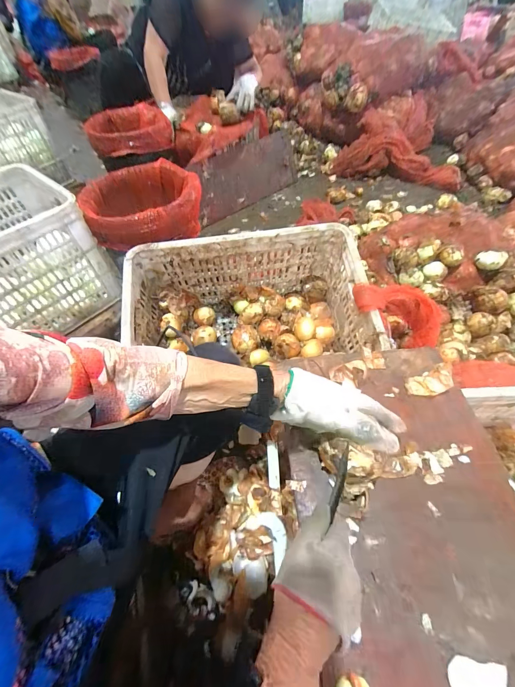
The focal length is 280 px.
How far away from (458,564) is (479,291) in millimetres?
763

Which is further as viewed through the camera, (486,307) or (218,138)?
(218,138)

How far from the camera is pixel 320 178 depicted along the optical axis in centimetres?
157.6

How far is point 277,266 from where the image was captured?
77.3 cm

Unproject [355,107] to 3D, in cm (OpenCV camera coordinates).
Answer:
(52.0, -125.9, 150.0)

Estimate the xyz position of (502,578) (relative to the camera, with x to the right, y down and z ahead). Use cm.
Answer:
(28.4, 27.2, 32.6)

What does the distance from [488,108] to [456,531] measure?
2181 millimetres

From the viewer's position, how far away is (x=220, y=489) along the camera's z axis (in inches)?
23.99

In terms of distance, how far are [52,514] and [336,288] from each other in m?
0.715

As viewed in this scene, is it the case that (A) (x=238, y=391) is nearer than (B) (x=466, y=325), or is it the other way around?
(A) (x=238, y=391)

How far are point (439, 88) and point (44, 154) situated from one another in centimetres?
225.6

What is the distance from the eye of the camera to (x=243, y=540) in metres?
0.576

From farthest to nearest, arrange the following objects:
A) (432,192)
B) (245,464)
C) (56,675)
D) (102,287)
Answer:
(432,192)
(102,287)
(245,464)
(56,675)

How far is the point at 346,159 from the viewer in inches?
57.05

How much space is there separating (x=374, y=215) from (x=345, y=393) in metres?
1.120

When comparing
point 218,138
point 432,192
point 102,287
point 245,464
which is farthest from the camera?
point 432,192

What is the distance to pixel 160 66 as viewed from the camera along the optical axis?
1368 millimetres

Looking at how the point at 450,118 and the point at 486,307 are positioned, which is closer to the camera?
the point at 486,307

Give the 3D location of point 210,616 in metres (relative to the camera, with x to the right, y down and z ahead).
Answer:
(-0.087, 0.511, 0.527)

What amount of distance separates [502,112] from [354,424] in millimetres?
1996

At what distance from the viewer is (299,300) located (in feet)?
2.727

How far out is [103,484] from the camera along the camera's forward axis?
1.199ft

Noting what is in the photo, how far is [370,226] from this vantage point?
1149mm
